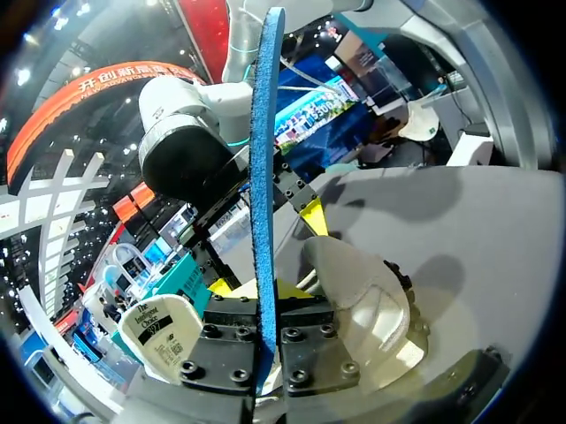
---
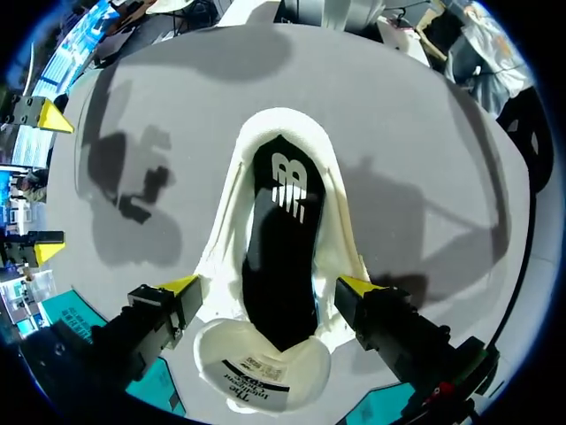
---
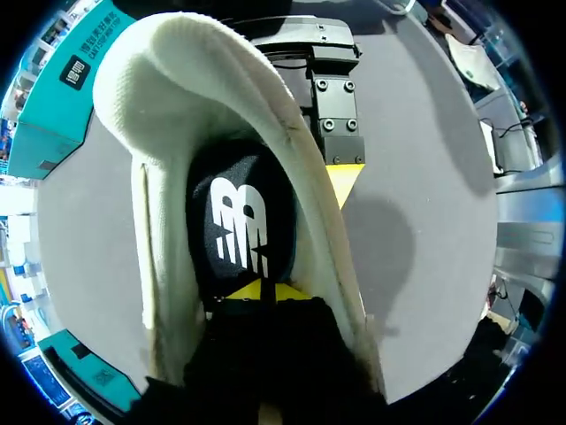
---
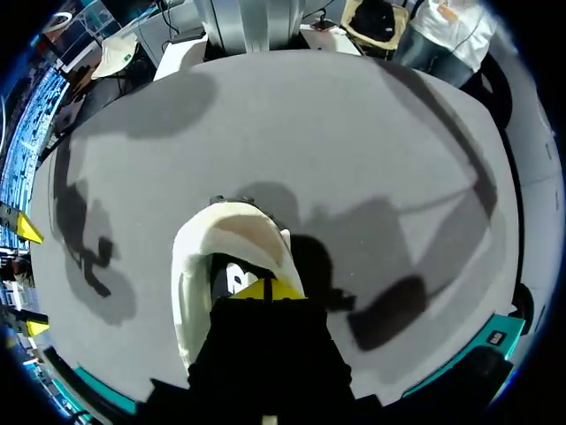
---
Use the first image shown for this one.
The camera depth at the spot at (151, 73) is 2.7 m.
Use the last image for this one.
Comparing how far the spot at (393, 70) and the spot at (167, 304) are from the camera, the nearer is the spot at (167, 304).
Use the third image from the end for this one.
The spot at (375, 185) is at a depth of 0.2 m.
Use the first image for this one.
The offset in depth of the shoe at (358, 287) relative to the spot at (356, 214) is -0.3 m.
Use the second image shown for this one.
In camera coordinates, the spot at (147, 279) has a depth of 0.2 m.
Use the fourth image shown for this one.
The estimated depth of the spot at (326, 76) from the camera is 0.2 m.
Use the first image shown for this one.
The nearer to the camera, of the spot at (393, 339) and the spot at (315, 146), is the spot at (393, 339).
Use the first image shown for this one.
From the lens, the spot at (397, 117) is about 2.8 m away.
